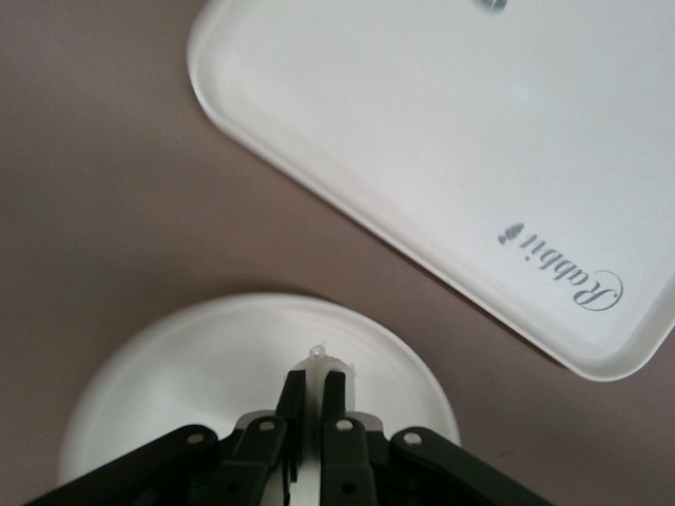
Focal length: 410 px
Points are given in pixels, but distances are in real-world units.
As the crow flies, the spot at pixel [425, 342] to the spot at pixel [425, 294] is 28 millimetres.
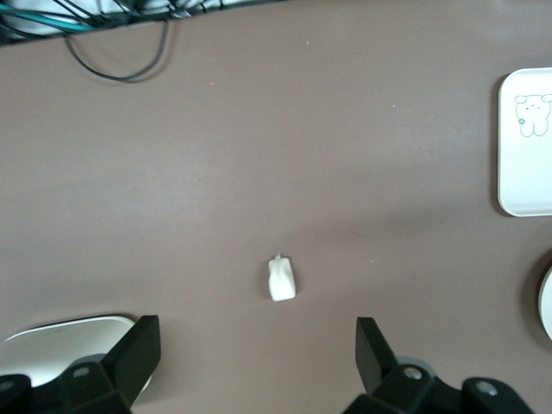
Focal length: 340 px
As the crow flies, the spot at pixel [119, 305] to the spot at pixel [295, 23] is 513 millimetres.
